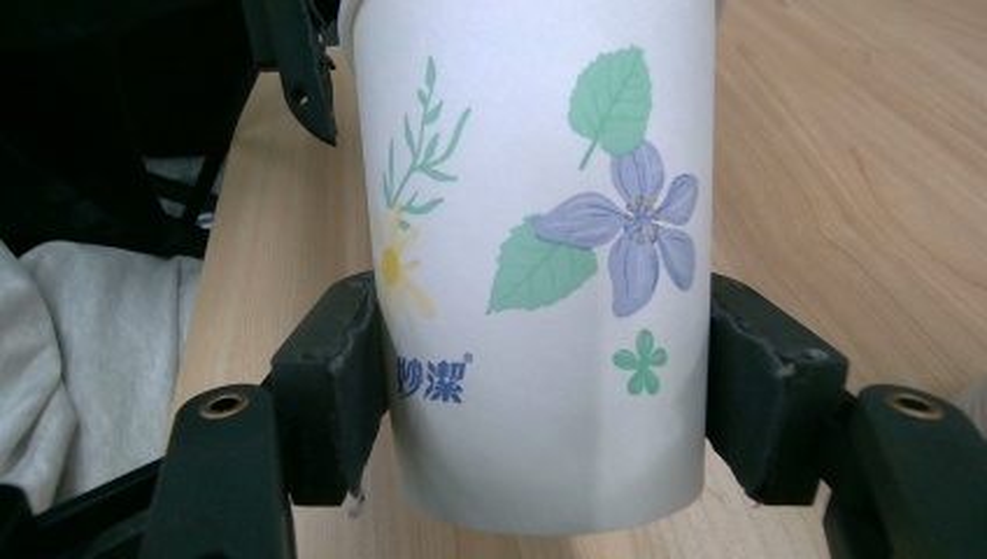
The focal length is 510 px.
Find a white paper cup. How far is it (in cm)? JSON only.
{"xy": [536, 101], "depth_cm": 6.6}
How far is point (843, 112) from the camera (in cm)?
28.1
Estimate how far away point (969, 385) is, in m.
0.176
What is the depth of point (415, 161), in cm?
7.2
